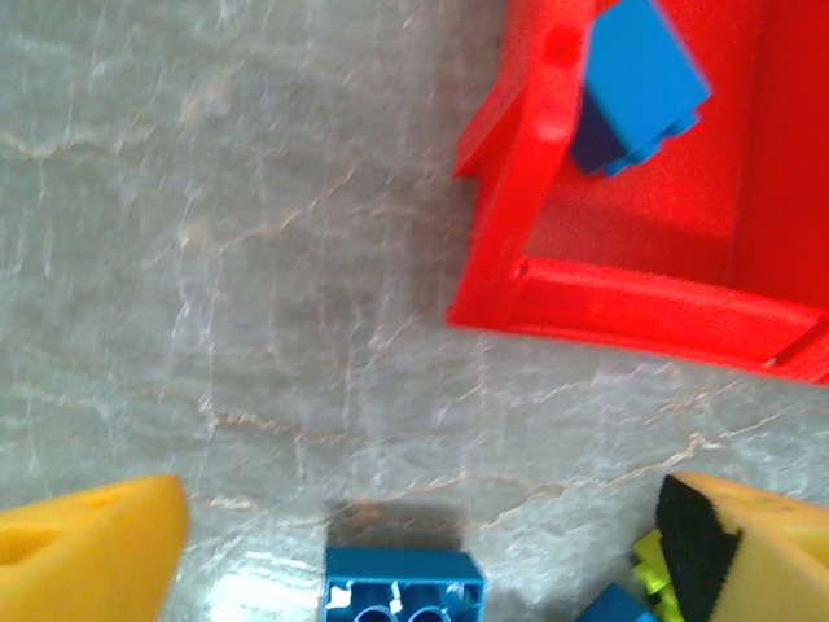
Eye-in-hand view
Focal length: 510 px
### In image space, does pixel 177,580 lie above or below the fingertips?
Below

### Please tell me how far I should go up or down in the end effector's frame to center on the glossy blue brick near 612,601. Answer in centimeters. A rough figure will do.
9 centimetres down

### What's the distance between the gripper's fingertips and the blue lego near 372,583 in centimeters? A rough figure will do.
8 centimetres

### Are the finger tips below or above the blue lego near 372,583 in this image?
Above

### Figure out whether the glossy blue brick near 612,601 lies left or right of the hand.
Right

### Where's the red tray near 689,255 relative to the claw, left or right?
Right

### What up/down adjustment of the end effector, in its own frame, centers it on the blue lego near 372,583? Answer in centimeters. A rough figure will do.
7 centimetres down

